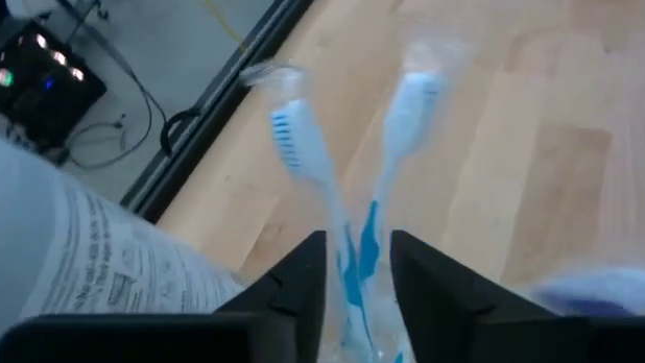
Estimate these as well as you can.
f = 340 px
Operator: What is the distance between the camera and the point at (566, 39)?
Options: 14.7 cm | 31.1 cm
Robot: 31.1 cm
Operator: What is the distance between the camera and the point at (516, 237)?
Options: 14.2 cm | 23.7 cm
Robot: 23.7 cm
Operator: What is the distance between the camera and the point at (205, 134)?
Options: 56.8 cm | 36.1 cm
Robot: 36.1 cm
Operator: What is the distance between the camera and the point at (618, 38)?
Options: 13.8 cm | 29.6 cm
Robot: 29.6 cm
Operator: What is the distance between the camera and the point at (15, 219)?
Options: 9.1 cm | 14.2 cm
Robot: 9.1 cm
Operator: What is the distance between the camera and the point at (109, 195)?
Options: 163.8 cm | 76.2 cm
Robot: 163.8 cm
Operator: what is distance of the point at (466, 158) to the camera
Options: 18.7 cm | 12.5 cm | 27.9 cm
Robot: 27.9 cm
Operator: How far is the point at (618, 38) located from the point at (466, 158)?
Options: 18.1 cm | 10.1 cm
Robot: 18.1 cm
